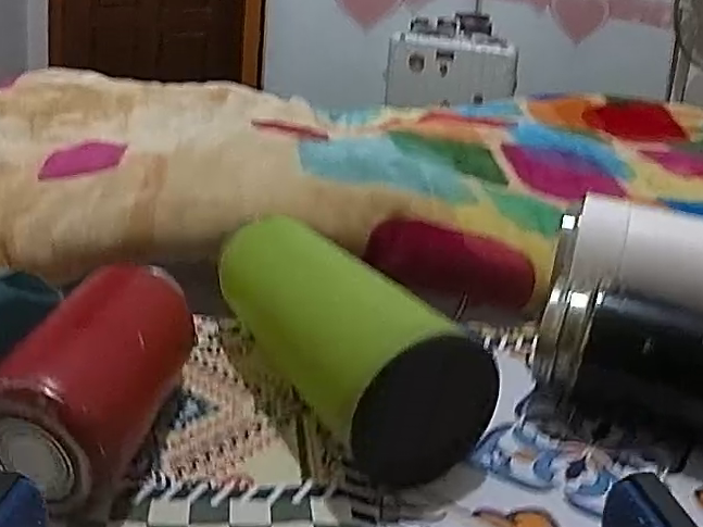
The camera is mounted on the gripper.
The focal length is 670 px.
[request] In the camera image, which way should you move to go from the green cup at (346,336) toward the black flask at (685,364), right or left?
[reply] Right
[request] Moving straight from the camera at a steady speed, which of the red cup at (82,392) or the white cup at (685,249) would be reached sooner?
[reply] The red cup
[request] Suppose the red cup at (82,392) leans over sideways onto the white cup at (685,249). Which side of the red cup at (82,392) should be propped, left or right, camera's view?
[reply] Right
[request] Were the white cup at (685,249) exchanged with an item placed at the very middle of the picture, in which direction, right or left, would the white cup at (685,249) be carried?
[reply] Left
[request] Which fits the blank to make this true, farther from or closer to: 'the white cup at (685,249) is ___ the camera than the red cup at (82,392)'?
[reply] Farther from
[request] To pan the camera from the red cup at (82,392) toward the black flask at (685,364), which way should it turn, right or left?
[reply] Right
